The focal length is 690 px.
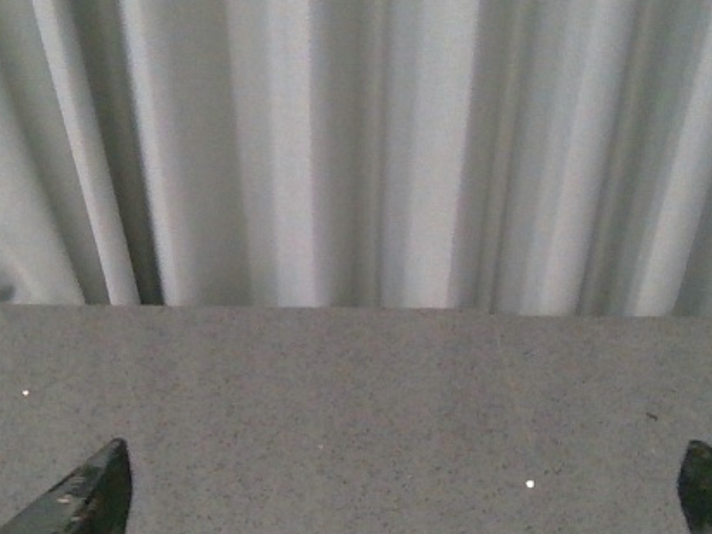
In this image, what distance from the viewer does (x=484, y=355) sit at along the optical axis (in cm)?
62.0

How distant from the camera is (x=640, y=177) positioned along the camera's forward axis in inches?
26.18

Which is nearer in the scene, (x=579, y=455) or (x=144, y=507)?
(x=144, y=507)

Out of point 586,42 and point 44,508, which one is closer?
point 44,508

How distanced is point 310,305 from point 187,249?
5.32 inches

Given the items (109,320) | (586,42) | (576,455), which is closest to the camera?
(576,455)

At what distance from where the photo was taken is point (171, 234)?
0.663 meters

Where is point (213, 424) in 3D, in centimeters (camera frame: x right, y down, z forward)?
(-11.1, 12.3, 52.9)

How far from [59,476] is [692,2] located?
0.622 m

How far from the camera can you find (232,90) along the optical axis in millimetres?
640

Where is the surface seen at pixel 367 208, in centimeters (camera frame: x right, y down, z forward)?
(1.1, -5.8, 69.9)

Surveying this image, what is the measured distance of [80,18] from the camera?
1.901ft

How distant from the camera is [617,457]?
50.2cm

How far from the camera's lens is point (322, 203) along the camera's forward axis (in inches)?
25.81

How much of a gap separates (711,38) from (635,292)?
247mm

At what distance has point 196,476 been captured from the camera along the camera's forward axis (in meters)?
0.480

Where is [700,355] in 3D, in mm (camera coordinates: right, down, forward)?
(311, 80, 624)

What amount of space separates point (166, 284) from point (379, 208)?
230 mm

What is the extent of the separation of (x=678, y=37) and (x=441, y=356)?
339mm

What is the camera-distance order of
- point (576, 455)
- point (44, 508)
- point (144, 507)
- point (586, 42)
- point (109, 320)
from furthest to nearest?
point (109, 320) > point (586, 42) > point (576, 455) > point (144, 507) > point (44, 508)

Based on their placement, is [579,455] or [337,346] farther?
[337,346]

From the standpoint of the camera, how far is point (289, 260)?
697 mm

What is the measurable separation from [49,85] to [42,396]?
272 millimetres
